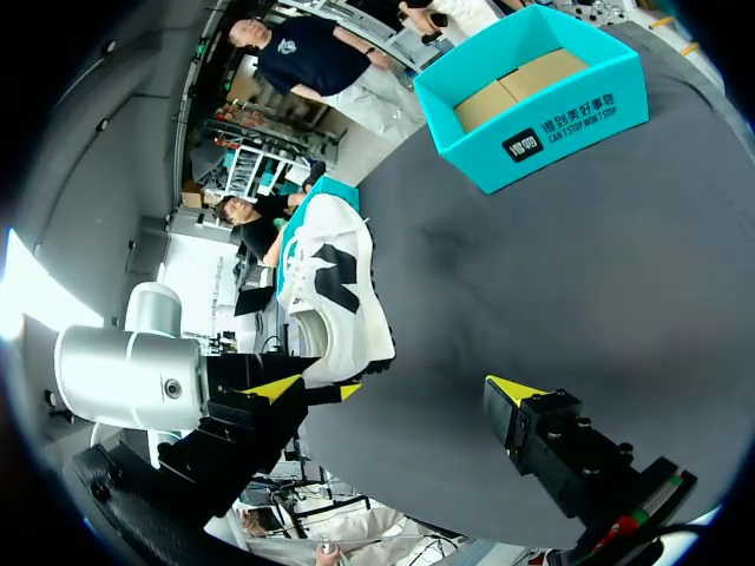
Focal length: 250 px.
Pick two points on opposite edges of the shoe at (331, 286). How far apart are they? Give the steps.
Real size ≈ 13.0 cm
Endpoints: (278, 298), (371, 279)
Apparent size = sqrt((371 - 278)^2 + (298 - 279)^2) = 95 px
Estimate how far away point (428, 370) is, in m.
0.454
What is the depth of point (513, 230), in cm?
36.3
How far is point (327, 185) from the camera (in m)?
0.688
